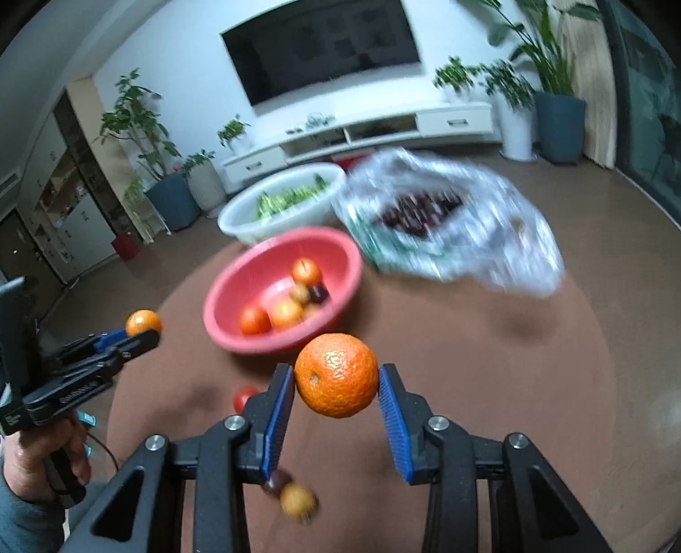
### The surface at (398,82) is how far from the camera in cm? Format: JSON
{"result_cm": 168}

### Is the surface at (391,135) nearer to the point the photo was taken from than the surface at (485,193)? Format: JSON
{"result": false}

### Can you tell how far the surface at (327,487) is from the camera in cm? Format: JSON
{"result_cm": 18}

